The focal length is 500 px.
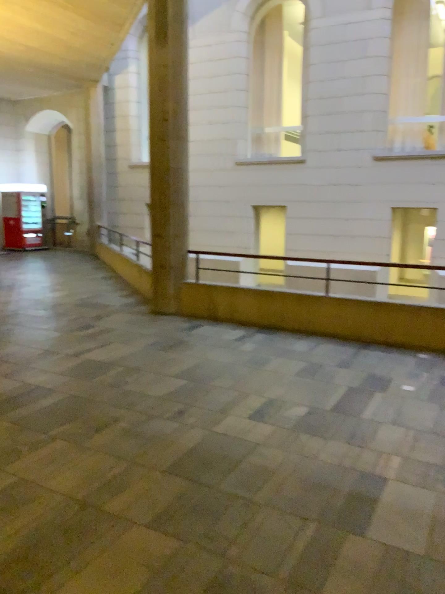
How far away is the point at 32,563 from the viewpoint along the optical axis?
7.03ft

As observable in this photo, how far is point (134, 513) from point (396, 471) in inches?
60.6

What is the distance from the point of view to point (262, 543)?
2.30 meters

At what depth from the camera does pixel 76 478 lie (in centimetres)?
280

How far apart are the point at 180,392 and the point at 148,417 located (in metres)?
0.55

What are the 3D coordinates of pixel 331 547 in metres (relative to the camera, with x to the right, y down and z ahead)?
(0.50, 1.17, 2.27)

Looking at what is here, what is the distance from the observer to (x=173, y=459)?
119 inches

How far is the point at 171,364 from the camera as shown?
4.79 metres

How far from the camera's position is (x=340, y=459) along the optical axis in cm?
307

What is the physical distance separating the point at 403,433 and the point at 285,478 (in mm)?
1053

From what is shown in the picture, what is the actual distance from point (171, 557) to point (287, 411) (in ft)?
5.78

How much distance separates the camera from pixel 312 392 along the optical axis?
416 centimetres

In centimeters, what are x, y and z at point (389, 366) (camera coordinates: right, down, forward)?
(165, 75, 488)

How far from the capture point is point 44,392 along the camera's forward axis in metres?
4.02

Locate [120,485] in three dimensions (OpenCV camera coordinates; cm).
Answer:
(-56, 107, 274)

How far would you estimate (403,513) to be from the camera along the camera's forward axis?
2531mm
